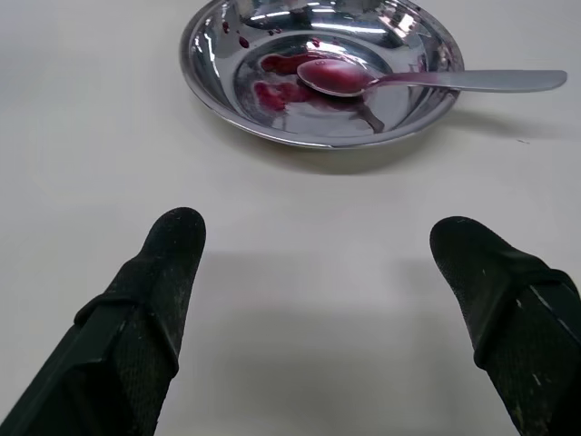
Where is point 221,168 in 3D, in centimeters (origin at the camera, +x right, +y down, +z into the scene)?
(-3.0, -2.4, 16.9)

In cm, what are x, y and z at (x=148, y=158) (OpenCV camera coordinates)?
(-6.5, -2.8, 17.0)

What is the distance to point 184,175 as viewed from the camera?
0.165 metres

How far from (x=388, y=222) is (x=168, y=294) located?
0.353 feet

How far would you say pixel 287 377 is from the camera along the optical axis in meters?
0.107

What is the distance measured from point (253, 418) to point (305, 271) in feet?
0.189

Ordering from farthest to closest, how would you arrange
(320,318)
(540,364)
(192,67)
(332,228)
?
(192,67), (332,228), (320,318), (540,364)

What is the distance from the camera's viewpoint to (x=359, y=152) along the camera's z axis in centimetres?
18.2

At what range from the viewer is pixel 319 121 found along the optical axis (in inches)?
7.59

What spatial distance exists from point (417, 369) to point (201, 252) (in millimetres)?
75

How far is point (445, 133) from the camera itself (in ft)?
0.636

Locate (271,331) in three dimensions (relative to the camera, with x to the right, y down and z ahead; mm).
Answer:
(-4, 37, 116)

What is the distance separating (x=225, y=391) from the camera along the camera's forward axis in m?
0.093

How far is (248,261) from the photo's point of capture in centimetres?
13.5

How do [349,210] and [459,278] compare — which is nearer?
[459,278]

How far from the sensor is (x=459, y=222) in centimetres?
9.8

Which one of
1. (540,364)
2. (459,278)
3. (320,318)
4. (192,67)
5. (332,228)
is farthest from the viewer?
(192,67)

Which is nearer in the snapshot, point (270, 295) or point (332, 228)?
point (270, 295)

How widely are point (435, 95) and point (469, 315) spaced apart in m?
0.132

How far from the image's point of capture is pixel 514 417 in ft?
0.232

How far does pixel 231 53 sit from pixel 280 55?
1.19 inches

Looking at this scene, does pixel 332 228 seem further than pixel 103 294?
Yes
